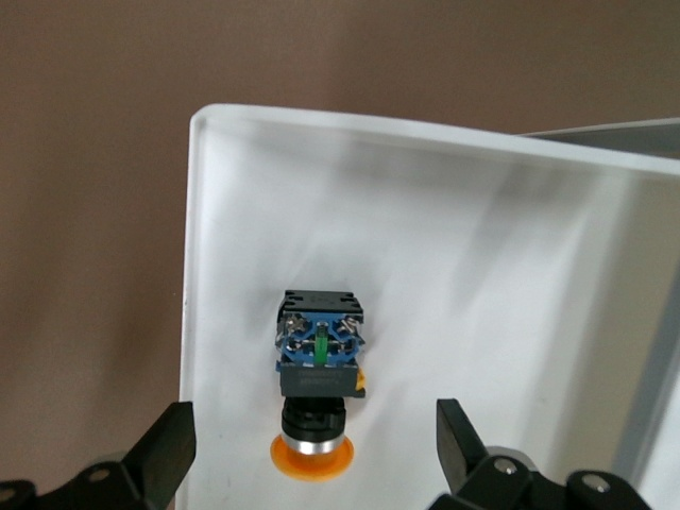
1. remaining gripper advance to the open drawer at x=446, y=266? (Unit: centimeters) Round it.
Roughly 4cm ahead of the tips.
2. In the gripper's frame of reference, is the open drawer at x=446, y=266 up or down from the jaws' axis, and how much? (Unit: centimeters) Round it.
The up/down move of the end effector in its own frame that lines it up with the open drawer at x=446, y=266 is 5cm up.
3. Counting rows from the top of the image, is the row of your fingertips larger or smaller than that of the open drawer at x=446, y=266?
The row number is larger for the fingertips.
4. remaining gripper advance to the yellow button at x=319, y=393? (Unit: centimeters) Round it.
Roughly 2cm ahead of the tips.
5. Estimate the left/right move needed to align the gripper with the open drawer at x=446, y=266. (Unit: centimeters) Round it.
6cm right to line up with the open drawer at x=446, y=266.
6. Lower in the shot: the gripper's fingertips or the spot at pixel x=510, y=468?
The spot at pixel x=510, y=468 is lower in the shot.
